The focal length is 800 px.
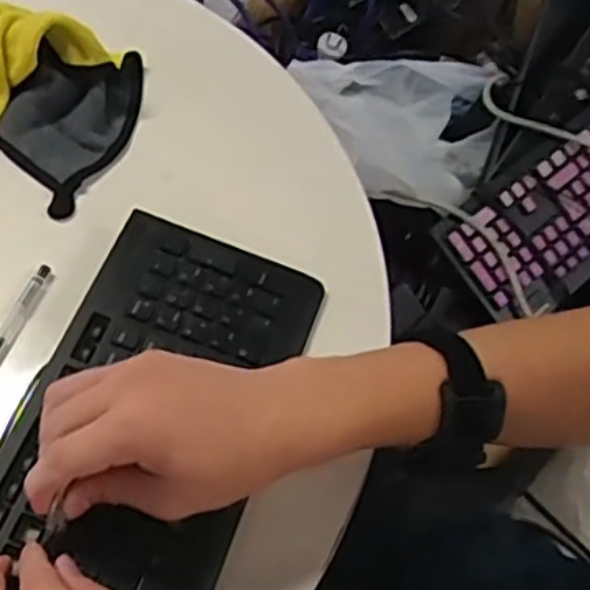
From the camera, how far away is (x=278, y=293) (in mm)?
543

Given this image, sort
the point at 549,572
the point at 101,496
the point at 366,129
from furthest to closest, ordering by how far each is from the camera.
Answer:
the point at 366,129 > the point at 549,572 > the point at 101,496

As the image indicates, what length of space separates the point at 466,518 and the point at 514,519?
37 mm

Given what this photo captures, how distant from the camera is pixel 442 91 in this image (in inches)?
41.23

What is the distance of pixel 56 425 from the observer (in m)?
0.40

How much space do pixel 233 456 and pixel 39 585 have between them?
114mm

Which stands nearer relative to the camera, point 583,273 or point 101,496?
point 101,496

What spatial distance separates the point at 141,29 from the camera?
663 mm

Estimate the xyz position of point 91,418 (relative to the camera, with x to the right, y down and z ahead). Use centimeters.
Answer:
(-10.3, 6.2, 39.1)

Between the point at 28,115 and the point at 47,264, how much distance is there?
137mm

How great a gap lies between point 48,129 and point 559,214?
55.0 centimetres

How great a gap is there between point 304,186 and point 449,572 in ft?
1.11

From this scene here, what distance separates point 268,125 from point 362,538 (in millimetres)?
348

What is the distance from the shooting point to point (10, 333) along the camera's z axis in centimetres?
51.7

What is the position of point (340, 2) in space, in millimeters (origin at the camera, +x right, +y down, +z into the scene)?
(59, -400, 1158)

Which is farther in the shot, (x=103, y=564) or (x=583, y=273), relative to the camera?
(x=583, y=273)

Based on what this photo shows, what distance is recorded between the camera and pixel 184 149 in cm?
62.5

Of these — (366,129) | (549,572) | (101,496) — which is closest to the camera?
(101,496)

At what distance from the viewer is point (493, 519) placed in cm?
64.3

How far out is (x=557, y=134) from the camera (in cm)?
92.8

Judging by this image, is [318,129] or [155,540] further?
[318,129]

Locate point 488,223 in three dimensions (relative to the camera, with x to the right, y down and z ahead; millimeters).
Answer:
(196, -70, 850)

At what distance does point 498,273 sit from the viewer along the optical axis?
840 mm
